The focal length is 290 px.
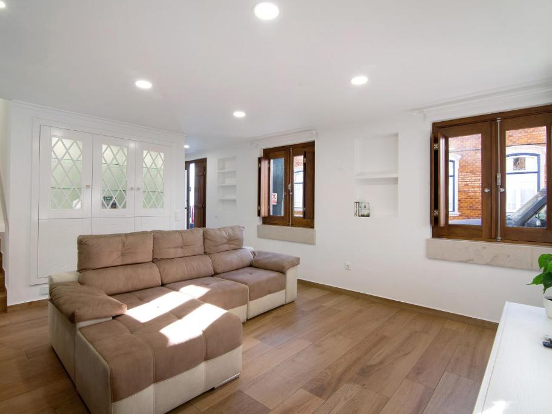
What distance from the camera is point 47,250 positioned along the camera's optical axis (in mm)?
3578

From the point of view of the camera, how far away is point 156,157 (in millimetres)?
4679

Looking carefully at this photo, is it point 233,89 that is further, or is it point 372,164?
point 372,164

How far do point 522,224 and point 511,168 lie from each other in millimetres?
602

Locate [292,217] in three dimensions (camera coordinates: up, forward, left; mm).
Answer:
(-182, 5090, -281)

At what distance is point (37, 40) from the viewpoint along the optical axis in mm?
2059

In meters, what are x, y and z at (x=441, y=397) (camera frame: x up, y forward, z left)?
(-1.33, 2.06, -1.15)

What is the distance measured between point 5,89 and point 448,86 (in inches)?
181

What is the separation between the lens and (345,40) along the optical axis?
2080 mm

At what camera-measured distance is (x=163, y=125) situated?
4.36m

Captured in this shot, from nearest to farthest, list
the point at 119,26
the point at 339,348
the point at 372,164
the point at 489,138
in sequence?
the point at 119,26
the point at 339,348
the point at 489,138
the point at 372,164

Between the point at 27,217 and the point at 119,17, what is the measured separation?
2955 mm

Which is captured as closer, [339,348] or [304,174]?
[339,348]

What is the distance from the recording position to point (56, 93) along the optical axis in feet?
10.1

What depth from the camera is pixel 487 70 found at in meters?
2.58

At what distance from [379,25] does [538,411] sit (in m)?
2.11

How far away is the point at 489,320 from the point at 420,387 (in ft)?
5.44

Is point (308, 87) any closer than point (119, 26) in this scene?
No

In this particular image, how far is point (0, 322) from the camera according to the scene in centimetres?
303

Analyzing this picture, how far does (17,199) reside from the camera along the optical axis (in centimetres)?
339

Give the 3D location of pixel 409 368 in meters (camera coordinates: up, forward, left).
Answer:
(-1.32, 2.41, -1.09)

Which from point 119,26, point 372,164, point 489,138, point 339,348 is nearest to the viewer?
point 119,26

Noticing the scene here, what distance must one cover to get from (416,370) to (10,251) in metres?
4.48
